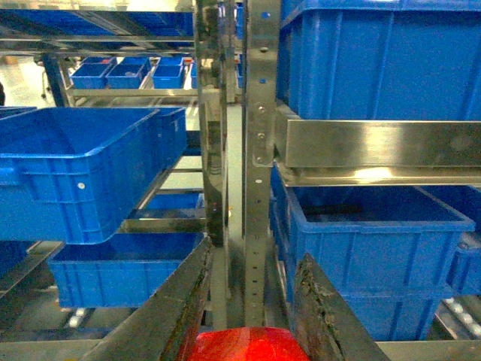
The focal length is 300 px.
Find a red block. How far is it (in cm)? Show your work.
Position in the image: (244, 347)
Edge pixels: (195, 343), (297, 343)
Size in the image = 297 - 195 = 102 px
Physical size ≈ 2.7 cm
Depth = focal length · physical size / size in the image = 300 · 2.7 / 102 = 7.9 cm
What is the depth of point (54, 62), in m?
1.120
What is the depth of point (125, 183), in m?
0.596
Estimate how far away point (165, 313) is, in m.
0.068
